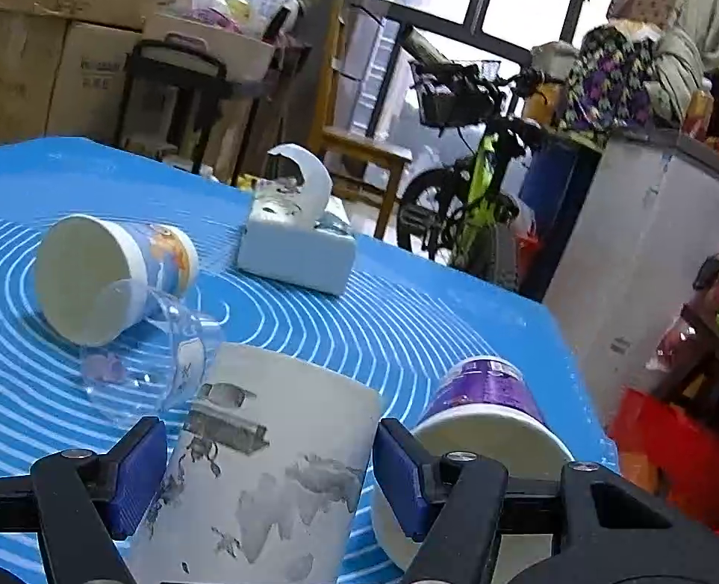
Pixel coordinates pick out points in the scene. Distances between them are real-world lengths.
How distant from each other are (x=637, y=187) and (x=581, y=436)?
125.4cm

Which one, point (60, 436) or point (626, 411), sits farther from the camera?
point (626, 411)

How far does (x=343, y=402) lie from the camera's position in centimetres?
13.6

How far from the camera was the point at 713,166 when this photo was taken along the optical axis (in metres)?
1.171

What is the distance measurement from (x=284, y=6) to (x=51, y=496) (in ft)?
3.381

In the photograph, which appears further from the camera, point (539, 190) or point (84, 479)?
point (539, 190)

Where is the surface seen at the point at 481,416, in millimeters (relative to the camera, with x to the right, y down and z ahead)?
(44, 44, 193)

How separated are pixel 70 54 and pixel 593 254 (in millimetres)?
1472

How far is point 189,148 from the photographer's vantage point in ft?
4.266

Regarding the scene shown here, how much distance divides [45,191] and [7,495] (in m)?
0.473

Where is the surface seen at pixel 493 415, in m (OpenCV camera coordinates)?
(0.049, 0.043, 0.193)

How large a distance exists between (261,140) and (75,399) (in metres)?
1.852

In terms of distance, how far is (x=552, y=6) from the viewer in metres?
2.756

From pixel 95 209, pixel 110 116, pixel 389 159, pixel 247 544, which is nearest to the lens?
pixel 247 544

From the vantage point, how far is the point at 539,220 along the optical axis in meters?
2.183

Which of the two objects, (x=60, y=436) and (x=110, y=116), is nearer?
(x=60, y=436)

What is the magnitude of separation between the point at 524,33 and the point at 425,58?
71.11 inches

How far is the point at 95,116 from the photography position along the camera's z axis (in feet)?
3.039

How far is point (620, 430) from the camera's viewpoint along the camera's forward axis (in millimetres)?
1008

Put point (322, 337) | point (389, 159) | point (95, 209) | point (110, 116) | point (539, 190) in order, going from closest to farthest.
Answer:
1. point (322, 337)
2. point (95, 209)
3. point (110, 116)
4. point (389, 159)
5. point (539, 190)

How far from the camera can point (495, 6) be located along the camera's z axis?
9.211 feet

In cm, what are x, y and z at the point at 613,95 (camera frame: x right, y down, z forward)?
(95.5, -70.9, 182.1)

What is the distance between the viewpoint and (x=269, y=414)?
129 millimetres
